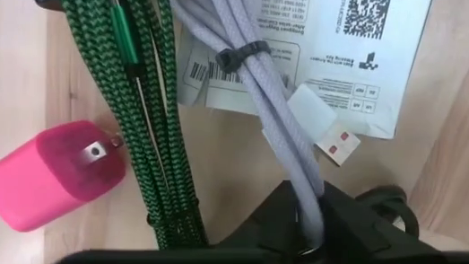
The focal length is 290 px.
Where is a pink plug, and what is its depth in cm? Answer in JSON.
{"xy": [64, 169], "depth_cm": 11.3}
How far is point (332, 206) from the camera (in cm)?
8.3
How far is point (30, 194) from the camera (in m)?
0.116
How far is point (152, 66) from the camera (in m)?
0.099
